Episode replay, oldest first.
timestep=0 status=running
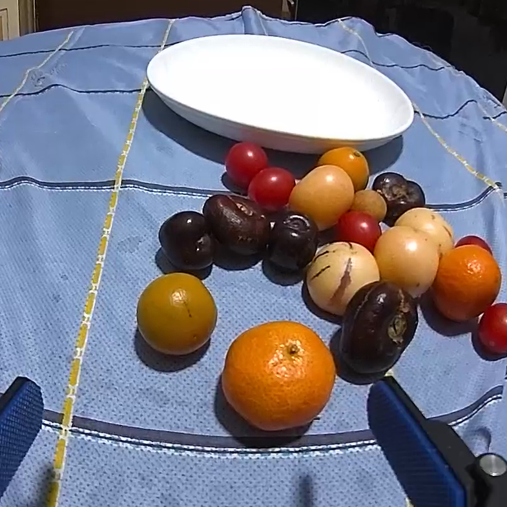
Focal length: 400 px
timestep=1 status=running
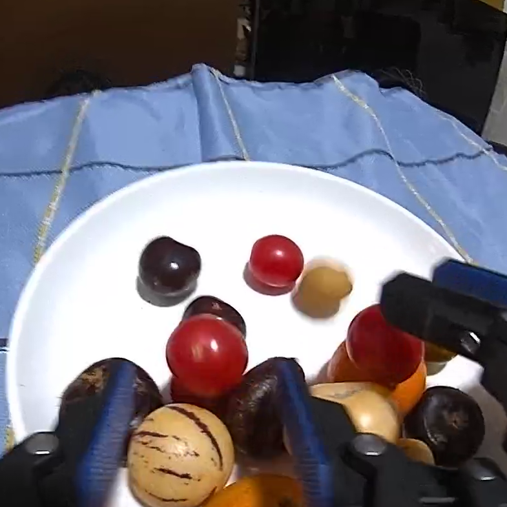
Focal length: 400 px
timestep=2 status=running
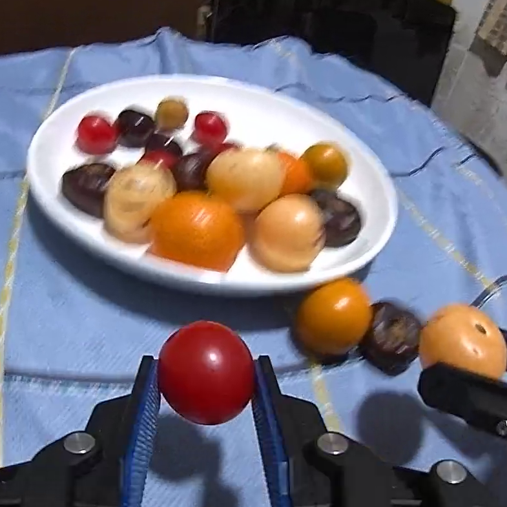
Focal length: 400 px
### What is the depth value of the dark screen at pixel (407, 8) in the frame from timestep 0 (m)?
1.014 m

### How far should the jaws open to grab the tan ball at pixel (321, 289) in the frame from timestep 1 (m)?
0.025 m

